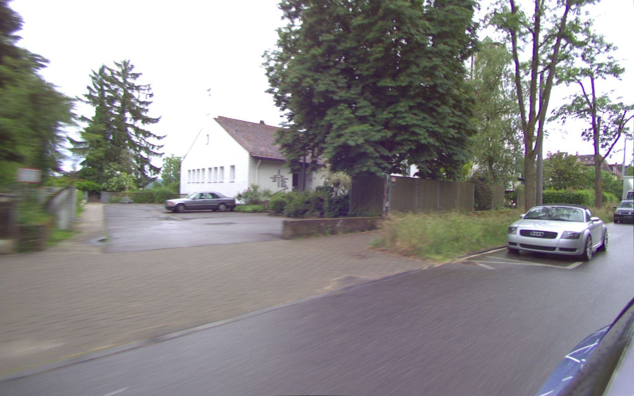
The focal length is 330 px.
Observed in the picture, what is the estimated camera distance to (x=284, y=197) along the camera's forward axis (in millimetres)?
22863

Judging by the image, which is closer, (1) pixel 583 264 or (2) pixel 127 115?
(1) pixel 583 264

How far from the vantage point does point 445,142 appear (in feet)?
51.1

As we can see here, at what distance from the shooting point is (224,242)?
8814mm

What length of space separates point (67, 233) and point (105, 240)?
59.8 inches

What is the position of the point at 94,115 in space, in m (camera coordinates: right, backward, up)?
(-27.35, -41.09, 9.51)

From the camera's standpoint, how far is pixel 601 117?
82.2 ft

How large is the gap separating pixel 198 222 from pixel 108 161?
34.3m

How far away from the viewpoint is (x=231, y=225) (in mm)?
13199

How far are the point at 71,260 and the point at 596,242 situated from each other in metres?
11.9

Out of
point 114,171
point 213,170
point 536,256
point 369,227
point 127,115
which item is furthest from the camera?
point 127,115

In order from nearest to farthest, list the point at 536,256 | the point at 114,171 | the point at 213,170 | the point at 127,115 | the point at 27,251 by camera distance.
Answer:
the point at 27,251 < the point at 536,256 < the point at 213,170 < the point at 114,171 < the point at 127,115

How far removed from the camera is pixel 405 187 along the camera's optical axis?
14.3 meters

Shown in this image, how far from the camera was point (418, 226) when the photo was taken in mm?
9371

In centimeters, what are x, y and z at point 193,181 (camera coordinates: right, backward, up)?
(-1219, -3355, 130)

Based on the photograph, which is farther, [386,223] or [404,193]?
[404,193]

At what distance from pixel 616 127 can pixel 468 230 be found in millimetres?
24561

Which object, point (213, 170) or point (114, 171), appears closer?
point (213, 170)

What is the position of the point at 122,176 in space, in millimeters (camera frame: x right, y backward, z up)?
(-22941, -39555, 2100)

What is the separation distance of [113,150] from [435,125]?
4454 centimetres

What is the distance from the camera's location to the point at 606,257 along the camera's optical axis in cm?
809

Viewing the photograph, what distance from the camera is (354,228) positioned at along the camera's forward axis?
459 inches

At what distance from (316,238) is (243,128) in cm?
2200
